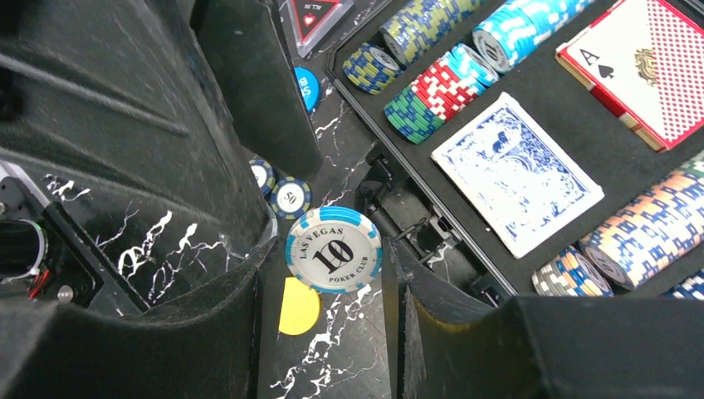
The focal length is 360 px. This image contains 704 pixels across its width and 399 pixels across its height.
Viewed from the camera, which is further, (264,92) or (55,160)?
(264,92)

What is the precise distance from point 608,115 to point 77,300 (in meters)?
0.51

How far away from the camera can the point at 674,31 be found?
22.0 cm

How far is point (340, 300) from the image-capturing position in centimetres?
31.5

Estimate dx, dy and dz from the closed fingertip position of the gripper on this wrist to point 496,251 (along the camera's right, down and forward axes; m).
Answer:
(0.103, 0.014, 0.088)

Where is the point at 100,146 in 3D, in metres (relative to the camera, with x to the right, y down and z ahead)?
(-0.069, -0.015, 0.097)

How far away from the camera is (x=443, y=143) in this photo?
0.26 meters

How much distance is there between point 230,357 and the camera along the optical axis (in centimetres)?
7.0

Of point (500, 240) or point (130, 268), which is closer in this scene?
point (500, 240)

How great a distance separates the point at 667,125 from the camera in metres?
0.21

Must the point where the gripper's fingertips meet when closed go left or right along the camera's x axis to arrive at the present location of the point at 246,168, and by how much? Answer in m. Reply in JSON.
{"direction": "left", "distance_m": 0.022}

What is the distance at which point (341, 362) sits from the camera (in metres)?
0.31

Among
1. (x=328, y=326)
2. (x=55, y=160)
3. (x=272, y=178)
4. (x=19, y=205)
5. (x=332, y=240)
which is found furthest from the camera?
(x=19, y=205)

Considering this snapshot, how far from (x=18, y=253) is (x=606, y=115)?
54.2 centimetres

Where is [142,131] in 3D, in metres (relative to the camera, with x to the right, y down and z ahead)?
(-0.056, -0.019, 0.095)

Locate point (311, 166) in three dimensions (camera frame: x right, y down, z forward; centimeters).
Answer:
(-1.8, -1.6, 16.3)

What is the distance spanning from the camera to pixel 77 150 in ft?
0.32

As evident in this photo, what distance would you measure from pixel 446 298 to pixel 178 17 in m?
0.09

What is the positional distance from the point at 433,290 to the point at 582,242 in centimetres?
18.7

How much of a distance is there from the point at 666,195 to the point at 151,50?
10.32 inches

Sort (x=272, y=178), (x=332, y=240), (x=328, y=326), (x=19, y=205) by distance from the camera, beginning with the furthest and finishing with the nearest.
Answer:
(x=19, y=205)
(x=272, y=178)
(x=328, y=326)
(x=332, y=240)

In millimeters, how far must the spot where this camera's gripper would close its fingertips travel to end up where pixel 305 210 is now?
184

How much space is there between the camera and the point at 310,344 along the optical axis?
0.32 m

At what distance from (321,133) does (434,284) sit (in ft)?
0.87

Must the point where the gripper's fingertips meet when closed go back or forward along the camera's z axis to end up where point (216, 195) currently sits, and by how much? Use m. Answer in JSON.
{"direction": "back", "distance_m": 0.048}

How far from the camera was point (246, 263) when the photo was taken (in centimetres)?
11.1

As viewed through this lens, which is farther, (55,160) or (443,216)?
(443,216)
